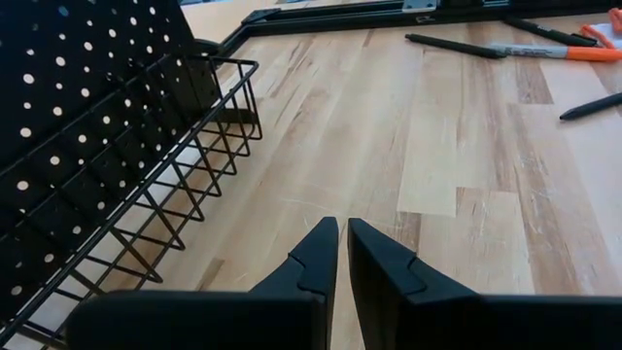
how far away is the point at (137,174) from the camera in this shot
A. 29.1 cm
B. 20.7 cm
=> A.
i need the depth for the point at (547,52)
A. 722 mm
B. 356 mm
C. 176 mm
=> B.
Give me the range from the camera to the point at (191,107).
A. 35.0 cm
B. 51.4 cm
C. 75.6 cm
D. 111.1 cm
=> A.
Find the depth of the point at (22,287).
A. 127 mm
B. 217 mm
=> B.
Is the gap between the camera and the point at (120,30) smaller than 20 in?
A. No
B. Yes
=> B.
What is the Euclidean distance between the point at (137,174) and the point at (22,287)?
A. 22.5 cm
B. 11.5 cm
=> B.
